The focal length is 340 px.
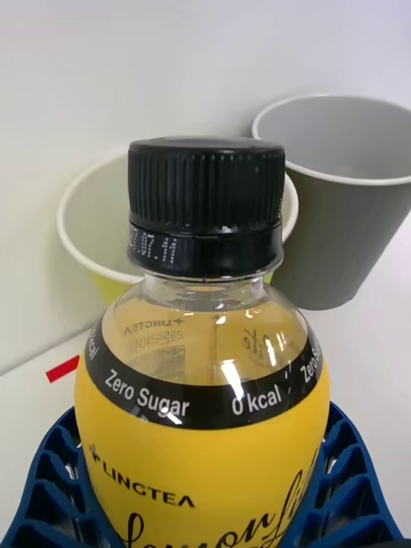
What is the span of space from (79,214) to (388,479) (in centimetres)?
40.4

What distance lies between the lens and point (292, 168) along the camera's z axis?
0.319 m

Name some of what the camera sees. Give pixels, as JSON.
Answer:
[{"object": "bottle", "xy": [201, 403]}]

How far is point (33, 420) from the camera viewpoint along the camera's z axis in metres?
0.390

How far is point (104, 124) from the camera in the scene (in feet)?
1.021

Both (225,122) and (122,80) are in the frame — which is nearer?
(122,80)

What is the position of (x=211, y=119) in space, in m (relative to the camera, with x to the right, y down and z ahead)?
(0.008, -0.176, 0.377)

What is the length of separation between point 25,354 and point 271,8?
49.8 centimetres

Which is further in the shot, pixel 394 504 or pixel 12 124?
pixel 394 504

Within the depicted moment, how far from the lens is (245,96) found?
0.388m

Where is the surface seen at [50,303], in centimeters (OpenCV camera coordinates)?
(-18.8, 3.4, 41.0)

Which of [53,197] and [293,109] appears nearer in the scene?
[53,197]

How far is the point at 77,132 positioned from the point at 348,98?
33.3 centimetres

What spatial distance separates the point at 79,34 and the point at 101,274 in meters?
0.195

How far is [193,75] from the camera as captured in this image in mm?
336

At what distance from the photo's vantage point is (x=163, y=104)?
33.4 cm

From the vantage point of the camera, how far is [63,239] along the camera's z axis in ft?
0.860

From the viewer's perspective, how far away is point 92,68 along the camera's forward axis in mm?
282
